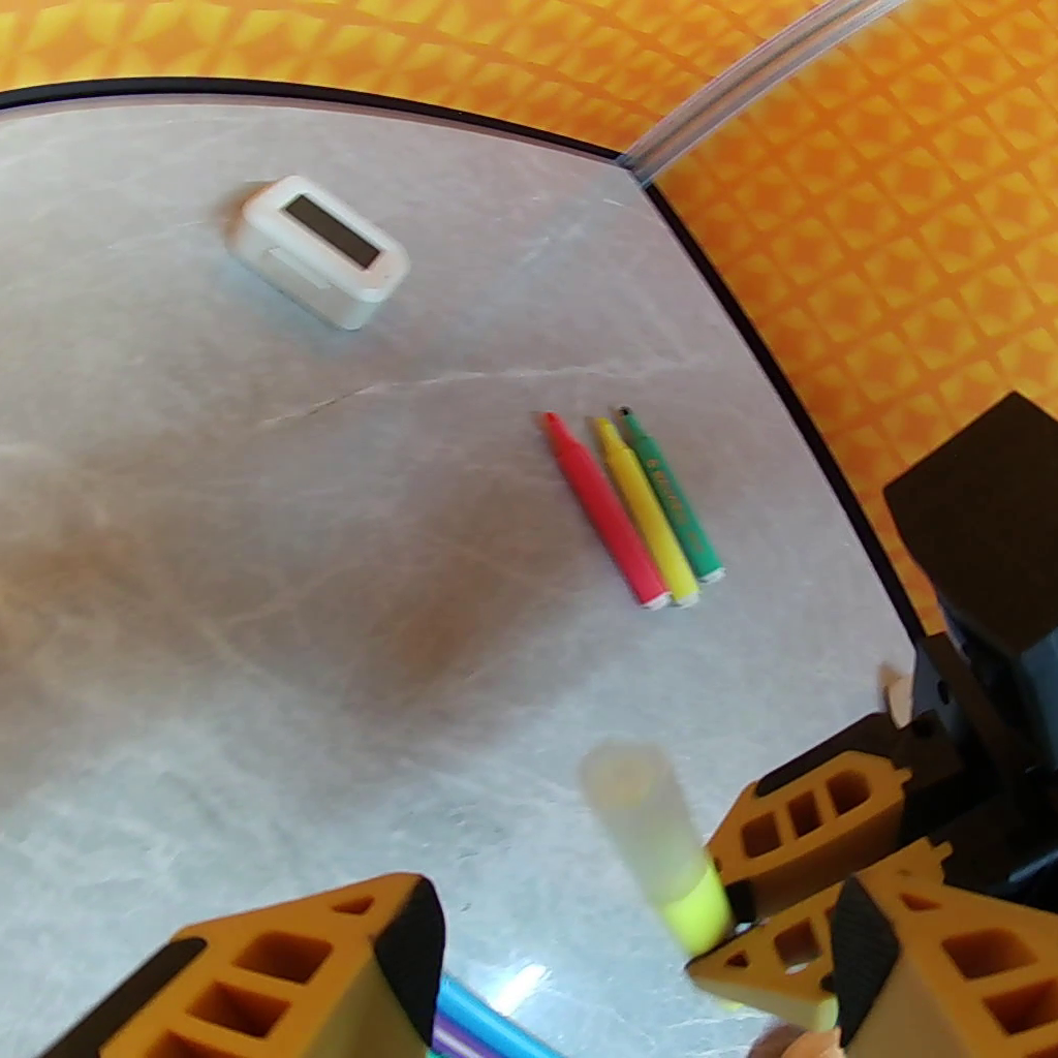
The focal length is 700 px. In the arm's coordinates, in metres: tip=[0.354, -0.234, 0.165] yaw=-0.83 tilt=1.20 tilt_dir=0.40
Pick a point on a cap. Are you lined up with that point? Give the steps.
Cap: pixel (638, 817)
Spot straight below the gripper: (274, 899)
Gap right in the picture ≈ 0.015 m
Gap up in the picture ≈ 0.012 m
Picture right, in the arm's axes = (cos(yaw), sin(yaw)) = (cos(-0.83), sin(-0.83)) = (0.675, -0.738)
Picture up, in the arm's axes = (-sin(yaw), cos(yaw)) = (0.738, 0.675)
Move = gap right × picture right + gap up × picture up = 0.015 × (0.675, -0.738) + 0.012 × (0.738, 0.675) = (0.019, -0.003) m
Goal = tip + move = (0.354, -0.234) + (0.019, -0.003) = (0.373, -0.237) m
Length of the move = √(0.019² + (-0.003)²) = 0.019 m
Lined up (within 0.02 m)? 0.019 < 0.02, so yes
